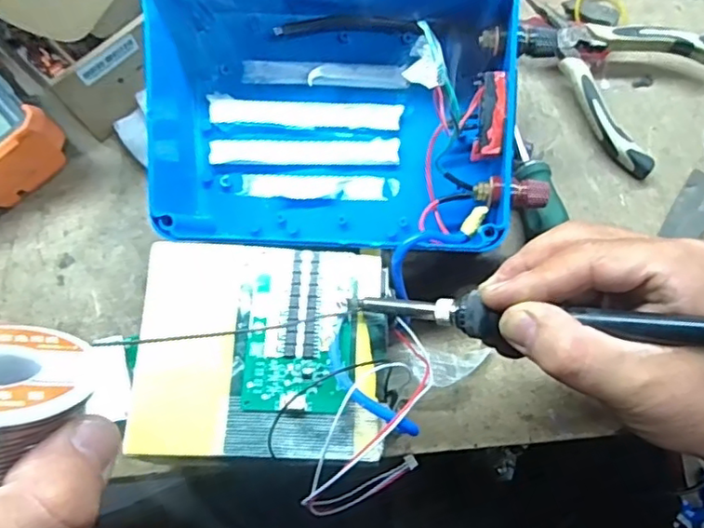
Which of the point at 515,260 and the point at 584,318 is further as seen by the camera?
the point at 515,260

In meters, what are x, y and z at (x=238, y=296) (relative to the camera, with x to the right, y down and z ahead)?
(-0.061, 0.019, 0.334)

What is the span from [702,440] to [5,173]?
0.422 meters

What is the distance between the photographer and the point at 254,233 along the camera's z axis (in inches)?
15.95

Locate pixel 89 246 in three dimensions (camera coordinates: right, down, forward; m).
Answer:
(-0.172, -0.010, 0.417)

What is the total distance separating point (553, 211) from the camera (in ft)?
1.203

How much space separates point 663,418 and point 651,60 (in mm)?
302

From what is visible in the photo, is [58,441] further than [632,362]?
No

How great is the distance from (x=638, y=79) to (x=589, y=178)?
89 millimetres

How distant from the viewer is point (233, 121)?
40.4 cm

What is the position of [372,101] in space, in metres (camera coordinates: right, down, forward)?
(0.014, -0.103, 0.395)

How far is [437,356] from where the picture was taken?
0.368m

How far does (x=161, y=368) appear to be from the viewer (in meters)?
0.323

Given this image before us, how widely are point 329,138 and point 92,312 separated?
0.190 m

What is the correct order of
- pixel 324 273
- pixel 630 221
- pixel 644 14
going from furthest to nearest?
pixel 644 14 → pixel 630 221 → pixel 324 273

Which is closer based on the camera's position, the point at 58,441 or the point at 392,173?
the point at 58,441

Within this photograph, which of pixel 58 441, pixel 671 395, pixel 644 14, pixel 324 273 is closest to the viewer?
pixel 58 441

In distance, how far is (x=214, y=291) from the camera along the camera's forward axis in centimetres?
33.7

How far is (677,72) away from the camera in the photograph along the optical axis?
42.9cm

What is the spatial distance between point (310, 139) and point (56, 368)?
244 mm

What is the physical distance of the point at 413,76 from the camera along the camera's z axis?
32.3cm

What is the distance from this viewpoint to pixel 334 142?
0.397 metres

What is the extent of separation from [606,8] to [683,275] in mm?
277
